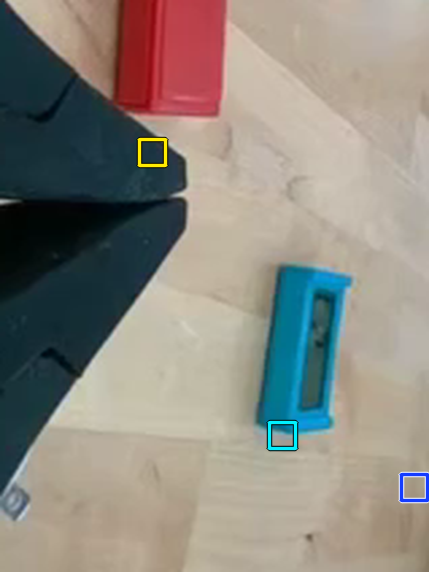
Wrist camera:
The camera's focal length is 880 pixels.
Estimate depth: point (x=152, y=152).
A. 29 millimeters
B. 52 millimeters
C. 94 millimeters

C

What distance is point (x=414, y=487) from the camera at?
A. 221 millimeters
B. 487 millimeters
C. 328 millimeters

B

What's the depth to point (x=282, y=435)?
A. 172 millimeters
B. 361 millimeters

B

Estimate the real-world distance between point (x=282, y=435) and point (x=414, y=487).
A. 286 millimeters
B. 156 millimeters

B

